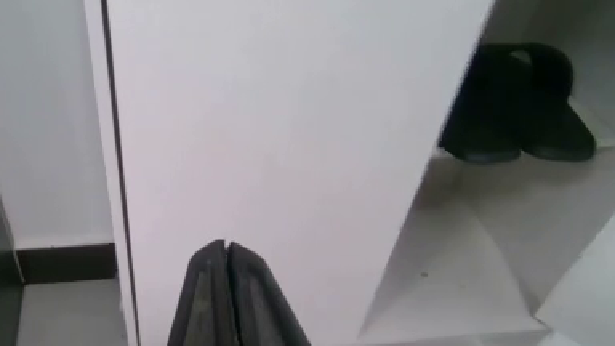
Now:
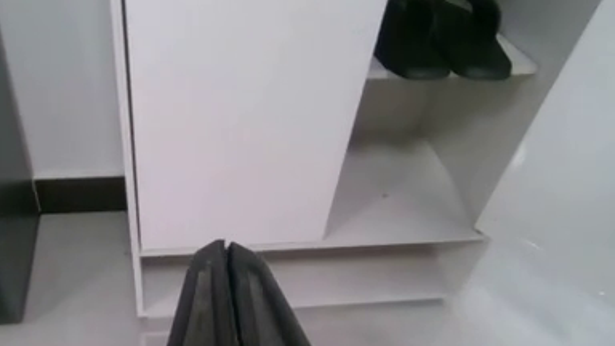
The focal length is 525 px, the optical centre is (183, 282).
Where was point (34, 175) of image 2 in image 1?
[15, 245]
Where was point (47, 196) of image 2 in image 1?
[31, 264]
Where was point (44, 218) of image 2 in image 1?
[28, 290]
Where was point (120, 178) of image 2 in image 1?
[111, 246]
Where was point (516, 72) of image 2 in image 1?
[598, 148]
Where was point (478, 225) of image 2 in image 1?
[539, 314]
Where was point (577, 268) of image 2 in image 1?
out of view
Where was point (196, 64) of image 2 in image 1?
[210, 164]
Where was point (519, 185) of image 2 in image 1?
[595, 276]
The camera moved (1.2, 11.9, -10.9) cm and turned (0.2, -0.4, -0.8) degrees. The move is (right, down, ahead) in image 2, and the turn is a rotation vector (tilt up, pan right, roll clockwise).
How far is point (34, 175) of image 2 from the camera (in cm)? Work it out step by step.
Match in image 1: (15, 245)
Lens distortion: small
Without the rotation = (15, 245) rotated by (-0.2, 0.4, 0.8) degrees = (20, 245)
Disparity in y = 245 - 175 = 70 px
Pixels from centre = 245 - 282 = -37 px
Depth = (focal length * move down - pixels from centre * move ahead) / disparity = (525 * 11.9 - (-37) * (-10.9)) / 70 = (6247.5 - 403.3) / 70 = 5844.2 / 70 = 83.5 cm
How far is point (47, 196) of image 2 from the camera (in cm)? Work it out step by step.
Match in image 1: (31, 264)
Lens distortion: small
Without the rotation = (31, 264) rotated by (-0.2, 0.4, 0.8) degrees = (35, 264)
Disparity in y = 264 - 196 = 68 px
Pixels from centre = 264 - 282 = -18 px
Depth = (focal length * move down - pixels from centre * move ahead) / disparity = (525 * 11.9 - (-18) * (-10.9)) / 68 = (6247.5 - 196.2) / 68 = 6051.3 / 68 = 89.0 cm
